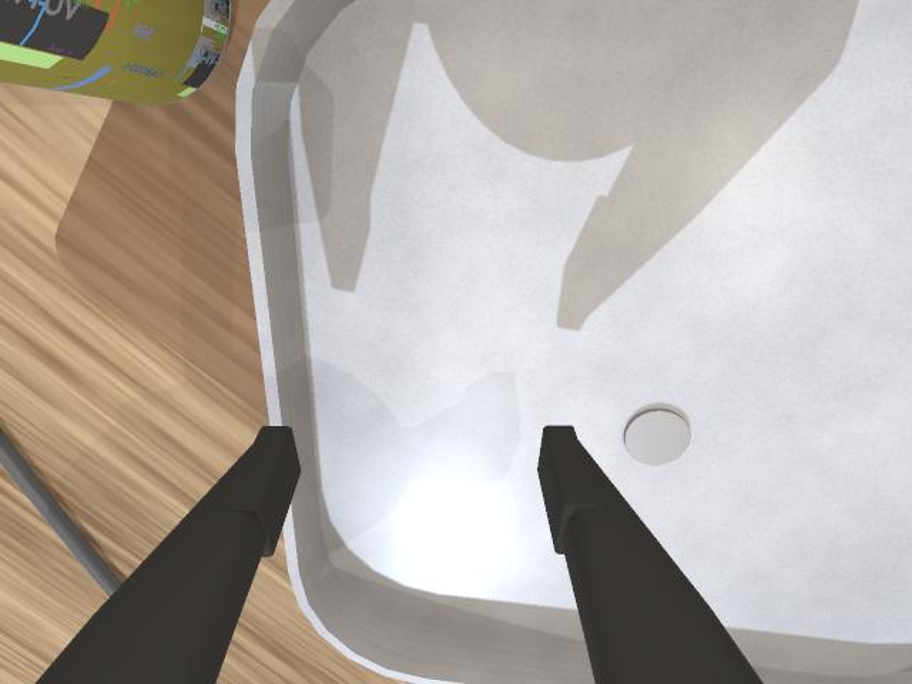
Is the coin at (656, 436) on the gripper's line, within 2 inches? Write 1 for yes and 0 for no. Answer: 0
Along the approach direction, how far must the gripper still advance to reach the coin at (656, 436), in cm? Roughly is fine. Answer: ~2 centimeters
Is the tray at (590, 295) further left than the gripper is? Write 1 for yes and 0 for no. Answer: 0
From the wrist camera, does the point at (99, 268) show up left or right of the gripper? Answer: left
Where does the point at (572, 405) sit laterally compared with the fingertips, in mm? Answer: right: 46 millimeters
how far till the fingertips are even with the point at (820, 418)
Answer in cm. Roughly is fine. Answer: ~2 centimeters
